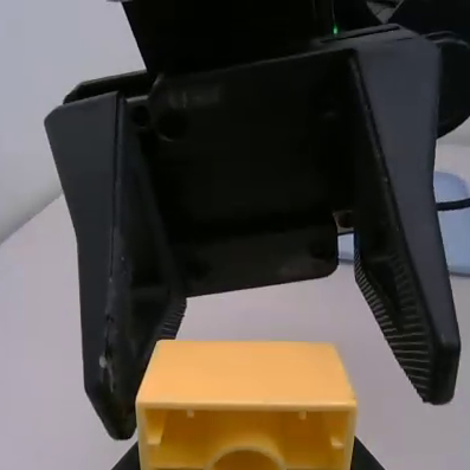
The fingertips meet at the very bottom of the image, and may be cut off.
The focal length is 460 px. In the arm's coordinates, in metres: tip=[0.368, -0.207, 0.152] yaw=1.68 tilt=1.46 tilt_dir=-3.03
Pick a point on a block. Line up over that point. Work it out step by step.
Block: pixel (248, 410)
Where the gripper would land: (244, 456)
Offset right in the image: about 0.001 m
Offset up in the image: about -0.015 m (as if seen from straight overhead; perspective puts the point's pixel above the landing spot)
Image right, in the arm's axes = (cos(yaw), sin(yaw)) = (cos(1.68), sin(1.68)) = (-0.109, 0.994)
Image up, in the arm's axes = (-sin(yaw), cos(yaw)) = (-0.994, -0.109)
Move = offset right * image right + offset up * image up = 0.001 * (-0.109, 0.994) + (-0.015) * (-0.994, -0.109) = (0.015, 0.003) m
New position = tip + move = (0.368, -0.207) + (0.015, 0.003) = (0.383, -0.204) m
Length of the move = sqrt(0.015^2 + 0.003^2) = 0.015 m
Lined up before the move (within 0.02 m)? 0.015 < 0.02, so yes
